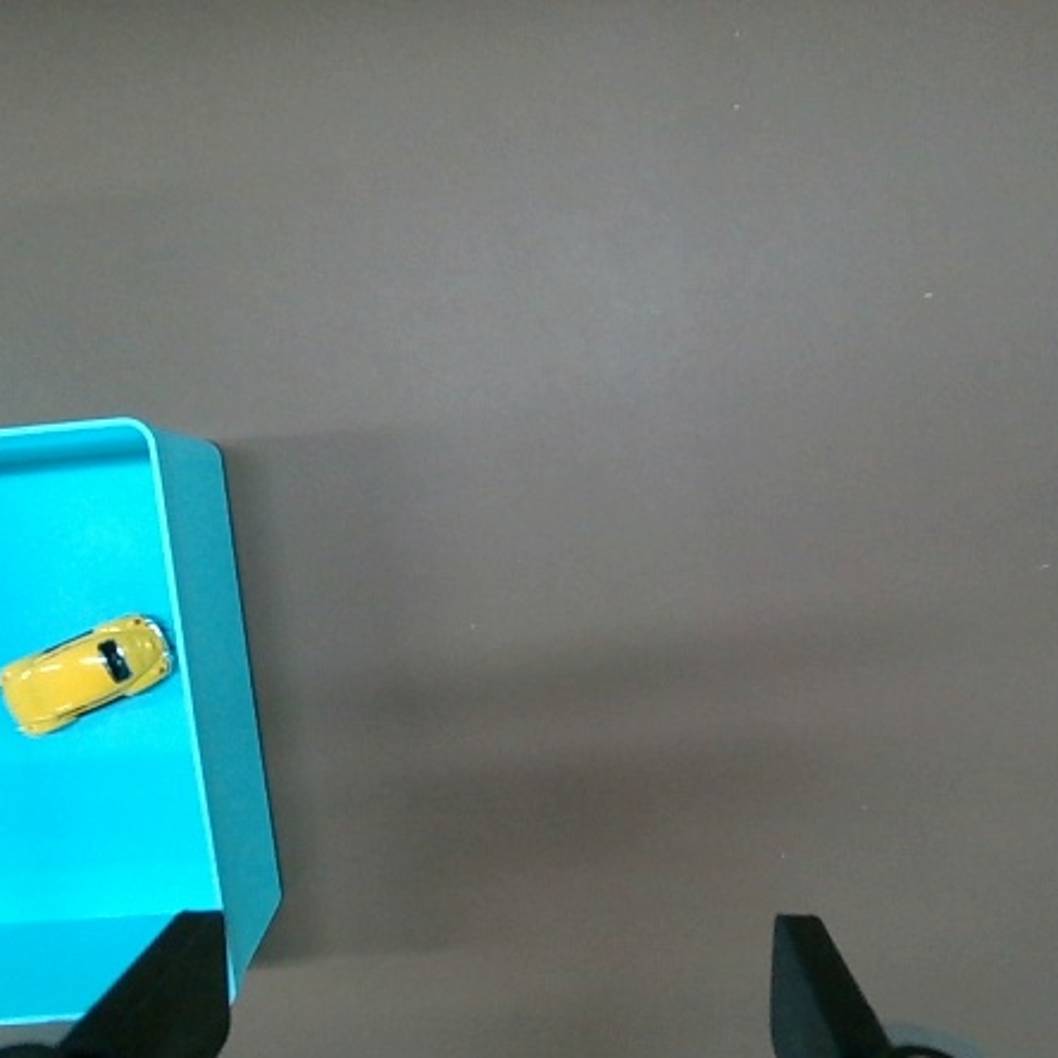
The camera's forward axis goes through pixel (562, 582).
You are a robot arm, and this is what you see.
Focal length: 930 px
Query: Locate the yellow beetle car in 3D relative to the camera. Output x, y, z in mm, where the axes are x right, y up, z backward.
Result: (-268, -49, -542)
